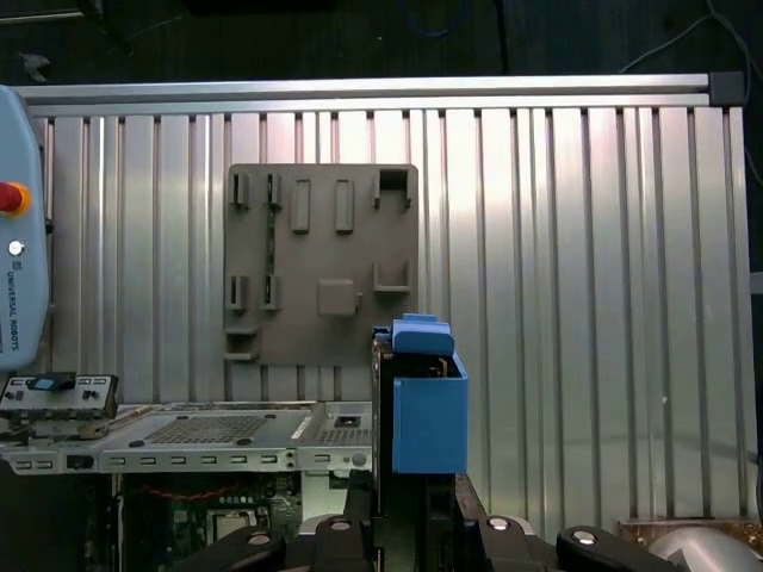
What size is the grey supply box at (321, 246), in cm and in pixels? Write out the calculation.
True size ≈ 21.4 cm
Edges: (321, 166), (321, 365)
Apparent size = 365 - 166 = 199 px
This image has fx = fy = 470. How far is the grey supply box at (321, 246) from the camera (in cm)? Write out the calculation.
Depth = focal length × true size / apparent size = 470 × 21.4 / 199 = 50.5 cm
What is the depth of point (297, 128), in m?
0.525
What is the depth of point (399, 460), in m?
0.123
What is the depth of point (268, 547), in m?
0.099
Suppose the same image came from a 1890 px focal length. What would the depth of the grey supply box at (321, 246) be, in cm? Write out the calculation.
Depth = focal length × true size / apparent size = 1890 × 21.4 / 199 = 203.2 cm
